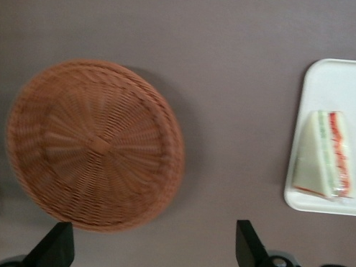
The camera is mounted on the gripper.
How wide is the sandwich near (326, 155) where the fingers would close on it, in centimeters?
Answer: 8.1 cm
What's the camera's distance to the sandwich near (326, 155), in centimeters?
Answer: 41.6 cm
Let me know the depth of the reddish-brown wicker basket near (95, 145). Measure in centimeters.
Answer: 48.7 cm
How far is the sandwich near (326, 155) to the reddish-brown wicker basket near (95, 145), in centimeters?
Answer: 37.5 cm
